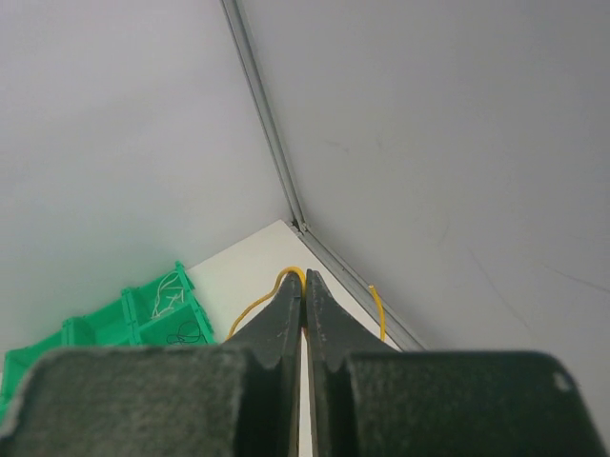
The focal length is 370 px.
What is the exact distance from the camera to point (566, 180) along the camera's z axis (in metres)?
0.274

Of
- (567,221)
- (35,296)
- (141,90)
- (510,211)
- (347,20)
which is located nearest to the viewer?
(567,221)

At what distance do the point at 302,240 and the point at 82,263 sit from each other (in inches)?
18.46

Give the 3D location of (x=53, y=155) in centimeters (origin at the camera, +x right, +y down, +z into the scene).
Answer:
(-43.4, -13.4, 63.2)

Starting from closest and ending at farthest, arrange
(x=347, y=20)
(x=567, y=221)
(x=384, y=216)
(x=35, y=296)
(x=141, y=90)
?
(x=567, y=221) < (x=347, y=20) < (x=384, y=216) < (x=141, y=90) < (x=35, y=296)

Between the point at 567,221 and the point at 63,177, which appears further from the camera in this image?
the point at 63,177

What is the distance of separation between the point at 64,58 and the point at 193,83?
0.202 metres

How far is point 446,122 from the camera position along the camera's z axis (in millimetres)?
352

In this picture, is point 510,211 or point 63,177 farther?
point 63,177

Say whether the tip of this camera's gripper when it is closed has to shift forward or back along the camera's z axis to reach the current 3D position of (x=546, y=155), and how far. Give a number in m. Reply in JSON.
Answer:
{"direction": "forward", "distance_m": 0.128}

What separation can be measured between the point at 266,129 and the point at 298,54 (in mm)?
259

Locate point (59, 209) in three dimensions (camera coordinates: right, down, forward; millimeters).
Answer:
(-455, -44, 680)

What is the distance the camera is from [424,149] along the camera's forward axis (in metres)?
0.400

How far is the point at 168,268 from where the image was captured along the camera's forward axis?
85.4 centimetres

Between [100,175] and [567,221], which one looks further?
[100,175]

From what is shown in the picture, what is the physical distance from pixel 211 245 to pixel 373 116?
0.551m

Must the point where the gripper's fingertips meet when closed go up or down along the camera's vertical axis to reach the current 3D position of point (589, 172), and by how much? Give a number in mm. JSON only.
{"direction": "up", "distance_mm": 60}

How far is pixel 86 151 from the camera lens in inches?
25.74

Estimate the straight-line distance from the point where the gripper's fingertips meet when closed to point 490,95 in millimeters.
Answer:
244

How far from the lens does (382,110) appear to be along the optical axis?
0.433 m

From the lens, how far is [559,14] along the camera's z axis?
226 mm

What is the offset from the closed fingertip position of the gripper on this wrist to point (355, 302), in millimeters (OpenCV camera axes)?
(96, 113, 557)

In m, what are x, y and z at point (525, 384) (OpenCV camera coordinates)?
(0.019, 0.013, 0.031)

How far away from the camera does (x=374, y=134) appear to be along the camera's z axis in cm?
47.4

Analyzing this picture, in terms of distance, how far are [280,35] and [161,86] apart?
242 millimetres

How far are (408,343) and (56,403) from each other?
0.663 meters

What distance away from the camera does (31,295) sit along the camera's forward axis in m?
0.731
